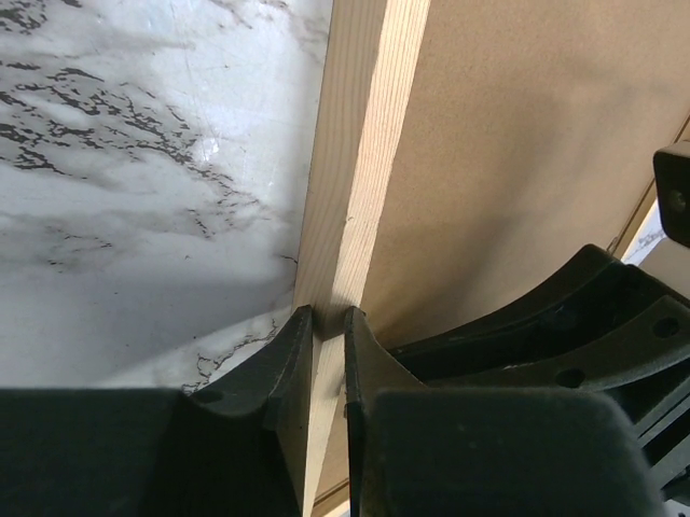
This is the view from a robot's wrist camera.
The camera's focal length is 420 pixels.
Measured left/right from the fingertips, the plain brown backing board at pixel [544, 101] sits 0.091 m to the right.
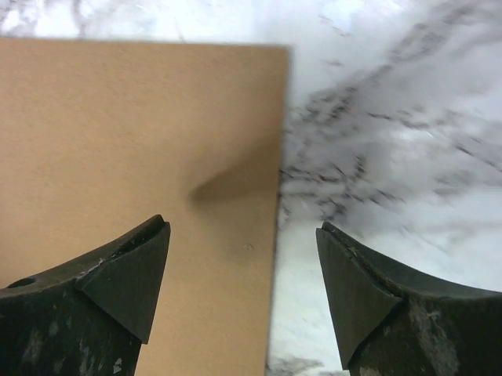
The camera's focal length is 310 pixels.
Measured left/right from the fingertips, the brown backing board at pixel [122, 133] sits 0.063 m to the left.
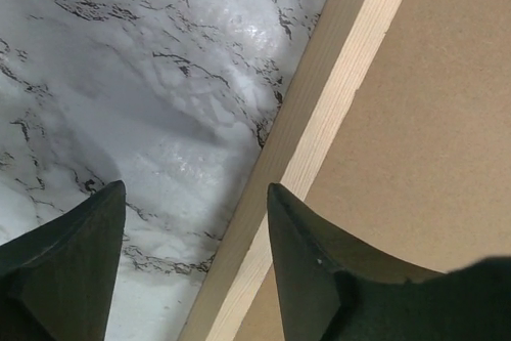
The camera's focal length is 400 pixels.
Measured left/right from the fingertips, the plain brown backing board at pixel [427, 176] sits 0.110 m to the right.
